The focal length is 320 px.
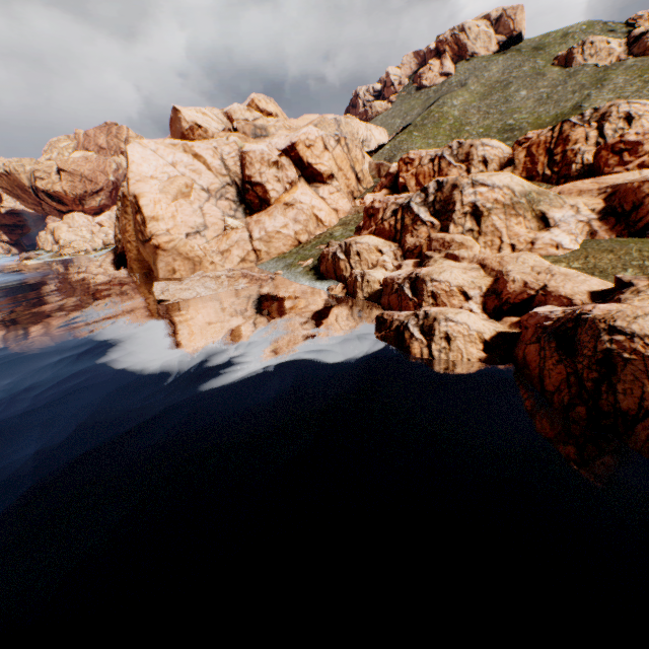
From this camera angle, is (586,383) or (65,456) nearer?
(586,383)

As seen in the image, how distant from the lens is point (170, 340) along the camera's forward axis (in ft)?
77.5

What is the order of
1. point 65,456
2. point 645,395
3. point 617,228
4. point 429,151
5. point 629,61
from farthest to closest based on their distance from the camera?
point 629,61 > point 429,151 > point 617,228 > point 65,456 > point 645,395

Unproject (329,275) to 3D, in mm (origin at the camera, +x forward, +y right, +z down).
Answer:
(34688, 488, -5257)

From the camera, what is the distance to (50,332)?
2789cm

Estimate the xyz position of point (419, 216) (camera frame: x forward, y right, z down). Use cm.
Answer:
(2967, 867, -988)

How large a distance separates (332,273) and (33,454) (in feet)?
87.7

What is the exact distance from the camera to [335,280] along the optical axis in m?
33.9

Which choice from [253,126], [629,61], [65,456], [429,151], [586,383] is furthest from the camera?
[629,61]

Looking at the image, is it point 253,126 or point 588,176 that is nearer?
point 588,176

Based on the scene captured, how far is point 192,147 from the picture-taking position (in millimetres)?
53656

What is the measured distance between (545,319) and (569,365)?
3085mm

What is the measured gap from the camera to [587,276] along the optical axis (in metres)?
18.0

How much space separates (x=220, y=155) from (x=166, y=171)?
33.0ft

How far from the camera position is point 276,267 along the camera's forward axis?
4469cm

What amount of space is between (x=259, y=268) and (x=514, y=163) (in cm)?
3902

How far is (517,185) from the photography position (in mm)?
27344

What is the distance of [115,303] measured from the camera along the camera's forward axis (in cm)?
3509

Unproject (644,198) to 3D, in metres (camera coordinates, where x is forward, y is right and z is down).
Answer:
(22.88, 22.55, -8.90)

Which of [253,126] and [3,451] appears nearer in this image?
[3,451]

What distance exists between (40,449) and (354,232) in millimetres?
37958

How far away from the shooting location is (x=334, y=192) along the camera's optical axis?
58.8 meters

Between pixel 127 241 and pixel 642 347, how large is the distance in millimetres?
59298
